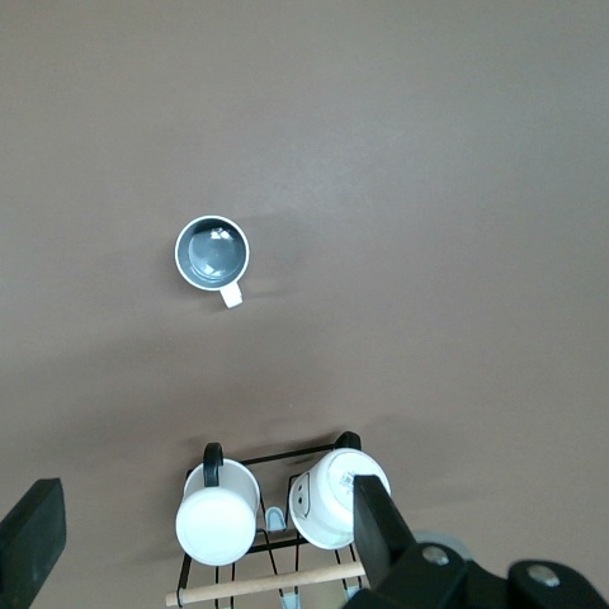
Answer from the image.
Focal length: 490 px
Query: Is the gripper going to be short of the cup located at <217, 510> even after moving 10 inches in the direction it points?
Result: Yes.
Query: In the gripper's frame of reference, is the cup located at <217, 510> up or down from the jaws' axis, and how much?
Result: Down 7.6 inches.
